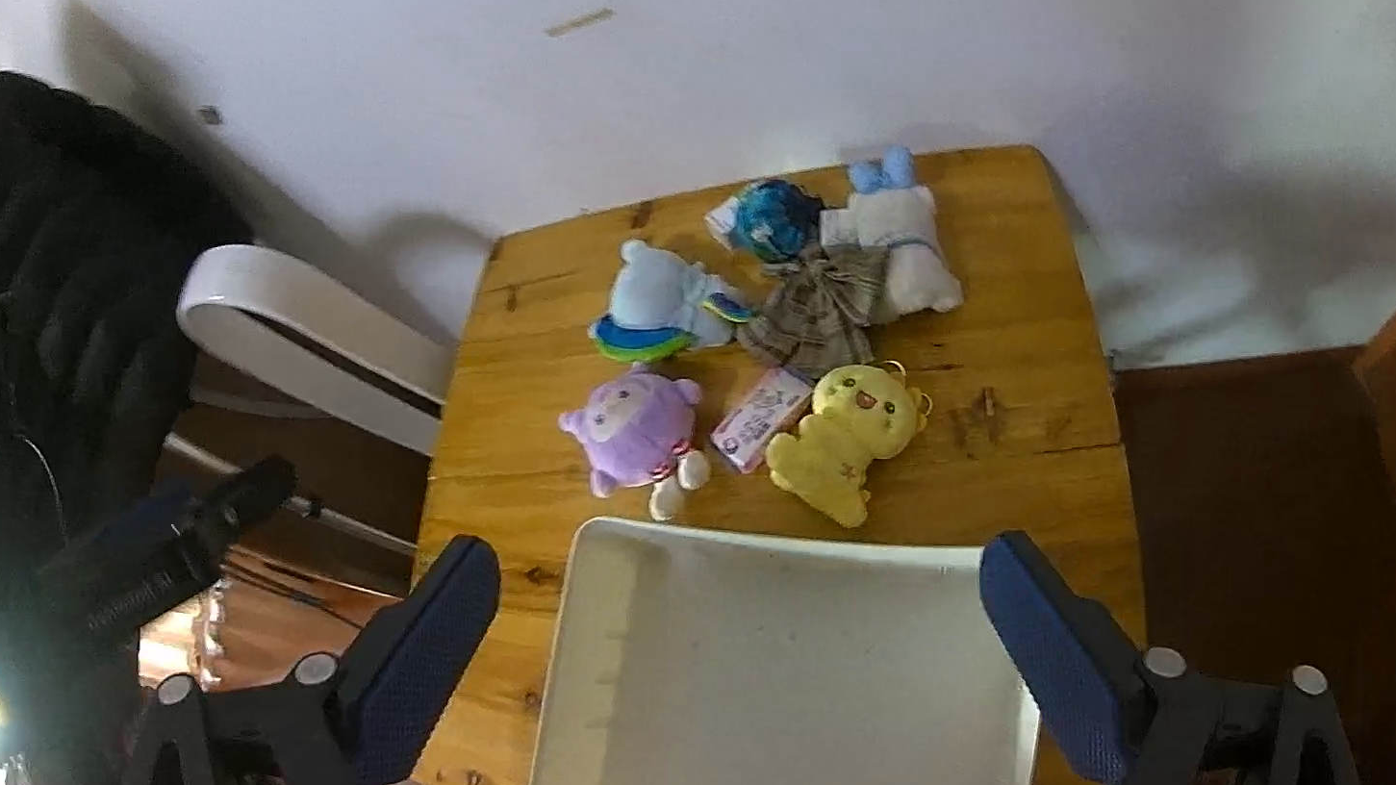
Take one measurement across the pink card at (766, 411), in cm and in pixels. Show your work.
True size ≈ 8.8 cm
Endpoints: (726, 461), (795, 376)
Size in the image = √((795 − 726)² + (461 − 376)²) = 109 px
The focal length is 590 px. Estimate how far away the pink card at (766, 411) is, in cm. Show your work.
Depth = focal length × true size ÷ size in the image = 590 × 8.8 ÷ 109 = 47.6 cm
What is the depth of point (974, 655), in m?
0.338
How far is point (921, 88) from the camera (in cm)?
47.7
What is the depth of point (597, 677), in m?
0.390
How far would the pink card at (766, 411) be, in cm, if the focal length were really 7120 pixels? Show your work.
Depth = focal length × true size ÷ size in the image = 7120 × 8.8 ÷ 109 = 574.8 cm
